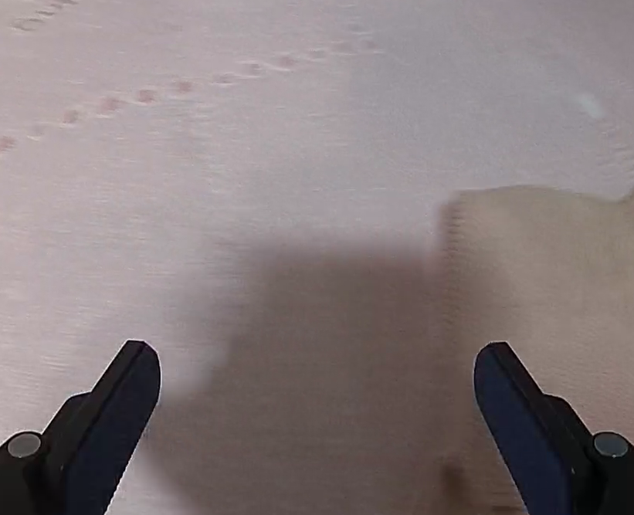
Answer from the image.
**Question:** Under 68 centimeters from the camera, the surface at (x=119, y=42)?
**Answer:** yes

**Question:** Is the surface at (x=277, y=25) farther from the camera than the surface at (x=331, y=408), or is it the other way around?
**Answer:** surface at (x=277, y=25)

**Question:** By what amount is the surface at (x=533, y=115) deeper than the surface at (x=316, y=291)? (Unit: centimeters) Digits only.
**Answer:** 10.3

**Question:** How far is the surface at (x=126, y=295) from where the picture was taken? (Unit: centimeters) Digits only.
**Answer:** 20.5

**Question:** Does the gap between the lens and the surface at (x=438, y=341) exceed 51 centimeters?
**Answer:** no

